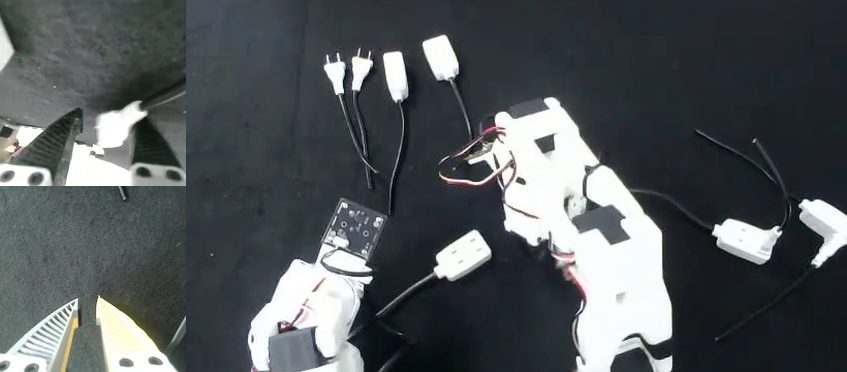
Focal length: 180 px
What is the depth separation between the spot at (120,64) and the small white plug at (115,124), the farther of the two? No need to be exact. roughly 33 millimetres
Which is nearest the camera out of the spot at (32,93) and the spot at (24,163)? the spot at (24,163)
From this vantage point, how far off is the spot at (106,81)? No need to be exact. roughly 94 millimetres
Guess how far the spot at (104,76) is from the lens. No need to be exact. roughly 91 millimetres
